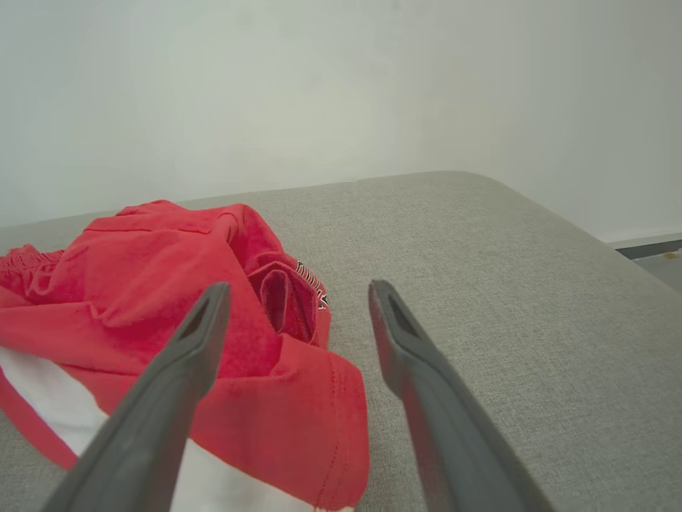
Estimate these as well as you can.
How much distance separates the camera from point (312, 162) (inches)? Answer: Roughly 24.3 inches.
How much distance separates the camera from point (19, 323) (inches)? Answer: Roughly 7.1 inches.
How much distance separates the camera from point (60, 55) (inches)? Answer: Roughly 18.6 inches.
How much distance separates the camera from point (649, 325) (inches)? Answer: Roughly 9.4 inches.
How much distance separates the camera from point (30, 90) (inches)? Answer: Roughly 19.0 inches.
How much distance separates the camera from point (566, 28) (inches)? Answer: Roughly 23.2 inches.
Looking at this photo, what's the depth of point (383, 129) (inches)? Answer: It's roughly 24.2 inches from the lens.
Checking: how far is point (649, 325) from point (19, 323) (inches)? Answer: They're about 15.5 inches apart.
